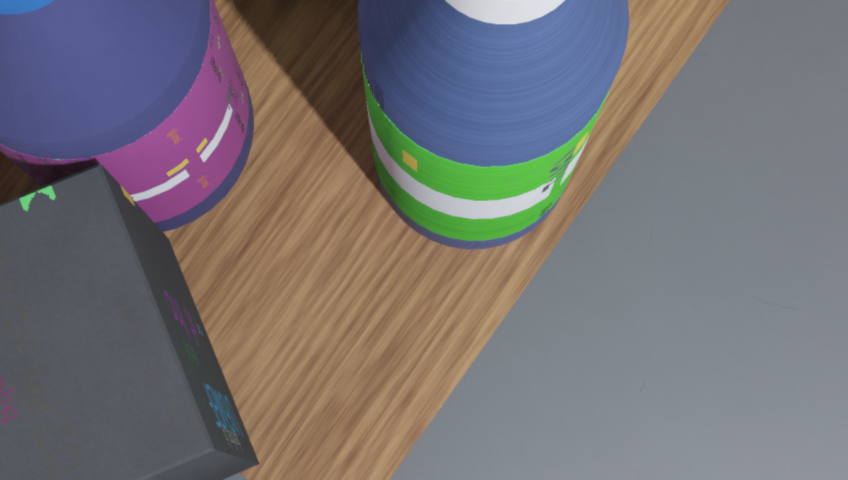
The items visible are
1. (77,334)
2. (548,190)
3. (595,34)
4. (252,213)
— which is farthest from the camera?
(252,213)

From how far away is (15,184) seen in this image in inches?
17.38

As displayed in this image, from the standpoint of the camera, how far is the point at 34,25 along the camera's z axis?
0.306 meters

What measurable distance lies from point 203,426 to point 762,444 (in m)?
0.172

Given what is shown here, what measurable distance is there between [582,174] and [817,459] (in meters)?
0.102

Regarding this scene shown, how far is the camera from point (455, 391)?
1.422ft

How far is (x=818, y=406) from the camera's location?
433 millimetres

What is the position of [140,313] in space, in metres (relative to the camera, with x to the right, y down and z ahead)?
(-0.061, 0.016, 0.337)

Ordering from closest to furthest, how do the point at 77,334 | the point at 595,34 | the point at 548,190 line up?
the point at 595,34, the point at 77,334, the point at 548,190

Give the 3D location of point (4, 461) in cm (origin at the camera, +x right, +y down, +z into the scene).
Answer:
(-8.9, 4.7, 33.2)

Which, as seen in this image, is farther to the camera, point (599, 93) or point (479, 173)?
point (479, 173)

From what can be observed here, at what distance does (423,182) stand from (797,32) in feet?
0.472

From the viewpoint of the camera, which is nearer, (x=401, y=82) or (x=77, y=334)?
(x=401, y=82)

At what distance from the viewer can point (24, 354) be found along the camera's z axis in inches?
13.21

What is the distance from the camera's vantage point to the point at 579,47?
30.1 centimetres

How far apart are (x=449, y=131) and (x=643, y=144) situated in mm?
143

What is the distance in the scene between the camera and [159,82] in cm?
33.0

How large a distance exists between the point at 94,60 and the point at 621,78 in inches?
7.06

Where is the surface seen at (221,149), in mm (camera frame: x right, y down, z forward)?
(-52, -23, 405)

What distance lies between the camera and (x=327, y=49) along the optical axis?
44.9 cm

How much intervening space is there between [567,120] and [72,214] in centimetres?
11.0

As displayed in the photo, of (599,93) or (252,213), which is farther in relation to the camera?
(252,213)

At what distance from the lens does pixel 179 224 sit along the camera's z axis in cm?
43.6
